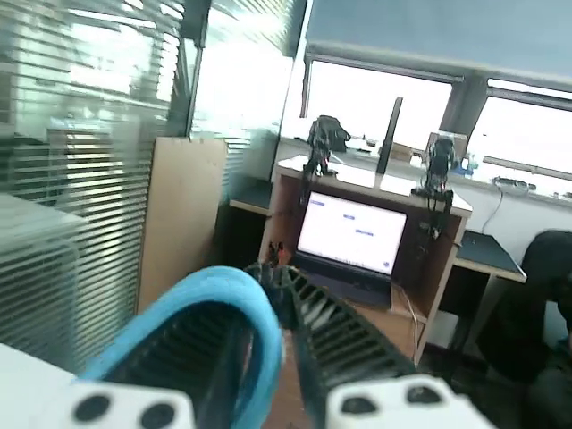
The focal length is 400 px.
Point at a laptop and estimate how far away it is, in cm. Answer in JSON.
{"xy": [350, 239], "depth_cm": 132.5}
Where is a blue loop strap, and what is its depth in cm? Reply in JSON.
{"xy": [225, 285], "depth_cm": 11.0}
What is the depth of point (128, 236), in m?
1.079
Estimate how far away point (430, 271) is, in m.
1.191
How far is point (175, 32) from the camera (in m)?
1.069
